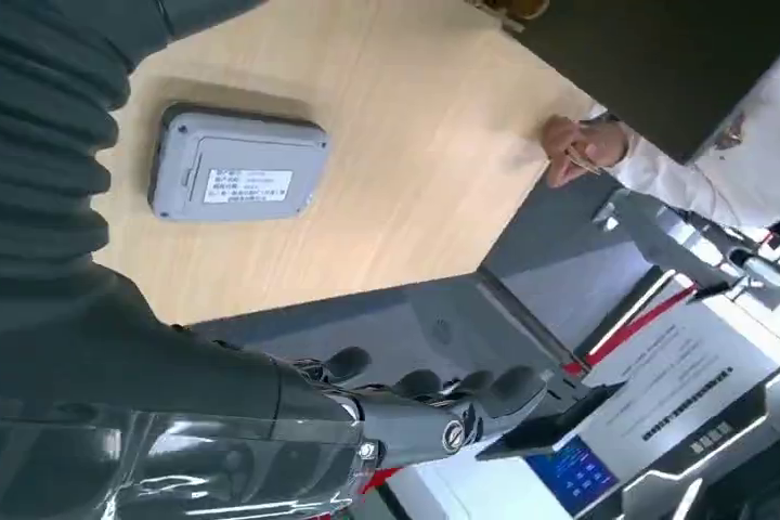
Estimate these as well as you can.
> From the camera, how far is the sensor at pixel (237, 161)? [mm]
About 334 millimeters
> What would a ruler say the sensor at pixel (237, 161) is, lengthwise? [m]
About 0.126 meters
